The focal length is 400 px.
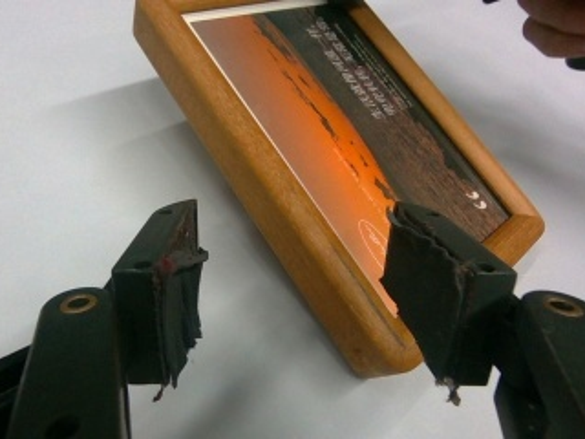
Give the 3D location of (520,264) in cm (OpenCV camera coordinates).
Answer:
(10.6, 2.1, 19.5)

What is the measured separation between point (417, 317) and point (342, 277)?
0.117ft

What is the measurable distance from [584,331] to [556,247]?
16.5 cm

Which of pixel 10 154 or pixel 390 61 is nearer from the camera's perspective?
pixel 10 154

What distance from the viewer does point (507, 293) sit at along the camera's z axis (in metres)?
0.07

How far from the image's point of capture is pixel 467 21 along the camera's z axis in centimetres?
37.2

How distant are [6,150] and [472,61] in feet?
1.07

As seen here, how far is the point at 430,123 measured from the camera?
0.623ft

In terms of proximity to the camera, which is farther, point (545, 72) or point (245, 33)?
point (545, 72)

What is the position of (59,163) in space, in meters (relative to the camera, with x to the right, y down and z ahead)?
(-0.101, -0.024, 0.163)

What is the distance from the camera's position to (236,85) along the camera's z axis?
5.84 inches

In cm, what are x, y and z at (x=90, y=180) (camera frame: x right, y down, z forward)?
(-8.6, -1.7, 16.2)

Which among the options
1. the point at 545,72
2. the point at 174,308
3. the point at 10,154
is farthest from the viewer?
the point at 545,72

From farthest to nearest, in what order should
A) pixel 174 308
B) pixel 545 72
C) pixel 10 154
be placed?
pixel 545 72
pixel 10 154
pixel 174 308

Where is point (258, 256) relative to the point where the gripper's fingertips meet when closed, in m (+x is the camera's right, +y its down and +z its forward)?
(-0.014, 0.009, 0.046)

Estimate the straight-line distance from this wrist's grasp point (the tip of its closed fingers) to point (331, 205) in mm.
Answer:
36

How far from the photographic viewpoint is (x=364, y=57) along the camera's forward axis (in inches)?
7.47

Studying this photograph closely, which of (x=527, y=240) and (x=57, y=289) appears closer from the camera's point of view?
(x=57, y=289)

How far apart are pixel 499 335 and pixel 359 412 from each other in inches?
2.79

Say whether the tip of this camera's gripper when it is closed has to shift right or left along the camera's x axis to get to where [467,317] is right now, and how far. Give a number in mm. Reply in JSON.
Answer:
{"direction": "right", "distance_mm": 32}

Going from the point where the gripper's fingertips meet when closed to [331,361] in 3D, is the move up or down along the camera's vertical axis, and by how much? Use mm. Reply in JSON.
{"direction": "down", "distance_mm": 43}

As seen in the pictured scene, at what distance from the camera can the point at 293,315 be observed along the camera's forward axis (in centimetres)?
14.7

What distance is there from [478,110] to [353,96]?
0.472ft

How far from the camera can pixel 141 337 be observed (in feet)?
0.23

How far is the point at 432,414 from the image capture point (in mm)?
138

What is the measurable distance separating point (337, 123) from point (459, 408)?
0.374 feet

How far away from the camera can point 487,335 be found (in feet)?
0.26
